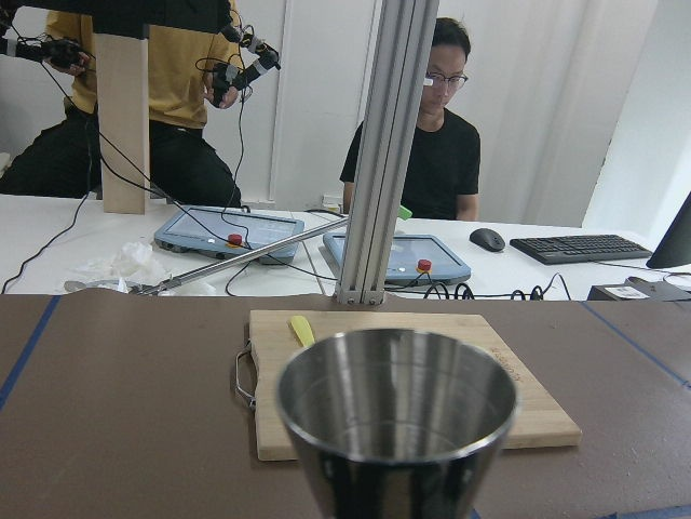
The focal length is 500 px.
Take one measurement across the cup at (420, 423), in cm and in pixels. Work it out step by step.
Actual size ≈ 5.0 cm
Edges: (283, 423), (512, 423)
Size in the image = 512 − 283 = 229 px
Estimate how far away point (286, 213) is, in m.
1.358
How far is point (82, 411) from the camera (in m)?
0.465
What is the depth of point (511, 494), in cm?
44.8
